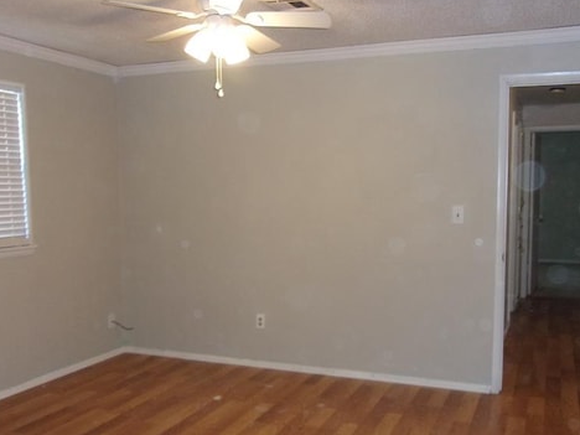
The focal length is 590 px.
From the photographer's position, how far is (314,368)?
443 centimetres

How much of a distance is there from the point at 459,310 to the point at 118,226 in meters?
2.85

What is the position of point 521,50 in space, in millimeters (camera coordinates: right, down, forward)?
(1476, -1067, 3772)

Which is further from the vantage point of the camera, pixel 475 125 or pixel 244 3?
pixel 475 125

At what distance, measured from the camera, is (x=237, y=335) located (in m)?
4.70

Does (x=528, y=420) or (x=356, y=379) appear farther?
(x=356, y=379)

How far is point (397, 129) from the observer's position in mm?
4104

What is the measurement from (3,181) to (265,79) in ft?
6.34

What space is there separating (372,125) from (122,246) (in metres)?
2.36

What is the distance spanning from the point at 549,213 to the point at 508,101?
6.76 meters

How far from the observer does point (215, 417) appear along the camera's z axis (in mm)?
3626

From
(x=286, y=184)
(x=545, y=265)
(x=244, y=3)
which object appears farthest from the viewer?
(x=545, y=265)

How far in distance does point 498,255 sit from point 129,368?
114 inches

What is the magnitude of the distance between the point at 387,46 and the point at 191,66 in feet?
5.17

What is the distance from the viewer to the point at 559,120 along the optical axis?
272 inches

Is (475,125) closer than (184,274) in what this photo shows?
Yes

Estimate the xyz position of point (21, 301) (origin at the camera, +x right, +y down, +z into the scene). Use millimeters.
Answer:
(-1825, 578, 4146)

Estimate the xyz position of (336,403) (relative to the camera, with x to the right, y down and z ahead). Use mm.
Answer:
(302, 1208, 3801)

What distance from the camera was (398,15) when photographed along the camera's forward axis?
3.38 m

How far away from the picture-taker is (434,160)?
401 centimetres

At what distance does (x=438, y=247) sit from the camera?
158 inches

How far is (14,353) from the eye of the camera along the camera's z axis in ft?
13.4

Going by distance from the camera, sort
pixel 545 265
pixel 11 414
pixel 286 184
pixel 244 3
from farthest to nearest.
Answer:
pixel 545 265 → pixel 286 184 → pixel 11 414 → pixel 244 3
